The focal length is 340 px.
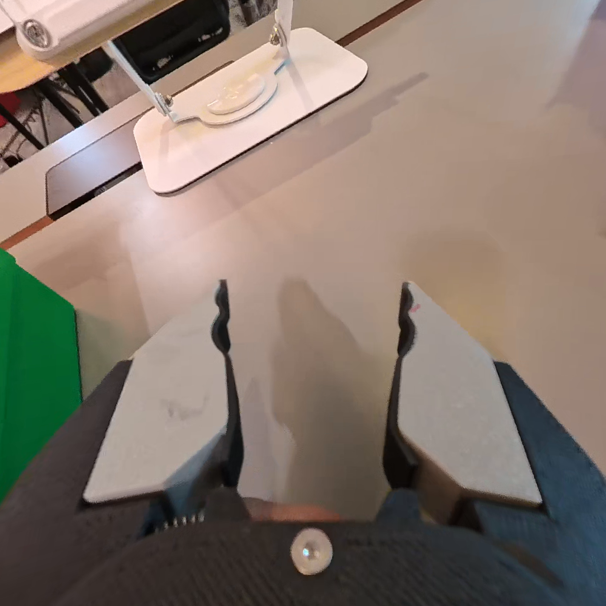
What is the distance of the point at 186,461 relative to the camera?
6.6cm

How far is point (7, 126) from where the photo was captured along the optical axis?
3.01 m

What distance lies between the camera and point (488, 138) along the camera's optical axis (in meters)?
0.23

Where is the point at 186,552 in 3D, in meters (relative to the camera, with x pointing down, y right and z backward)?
(0.036, -0.017, -0.049)

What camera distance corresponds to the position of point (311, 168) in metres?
0.27

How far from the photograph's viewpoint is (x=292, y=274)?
0.722 ft

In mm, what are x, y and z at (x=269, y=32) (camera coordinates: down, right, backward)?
(-328, -38, -428)

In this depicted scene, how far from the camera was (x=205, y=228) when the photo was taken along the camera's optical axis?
0.27 meters

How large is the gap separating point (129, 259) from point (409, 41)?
12.43 inches

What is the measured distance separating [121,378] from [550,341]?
170 millimetres

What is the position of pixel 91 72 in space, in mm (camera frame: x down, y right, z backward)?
(-1771, -1622, -2767)

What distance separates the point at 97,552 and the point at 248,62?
17.90 inches

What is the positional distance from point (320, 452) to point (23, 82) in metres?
0.28

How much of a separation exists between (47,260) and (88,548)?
0.34 m

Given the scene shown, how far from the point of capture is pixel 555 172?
197mm

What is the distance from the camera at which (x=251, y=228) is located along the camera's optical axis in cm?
25.4

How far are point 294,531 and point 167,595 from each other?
1.8 cm

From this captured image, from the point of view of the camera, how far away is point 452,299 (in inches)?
6.95
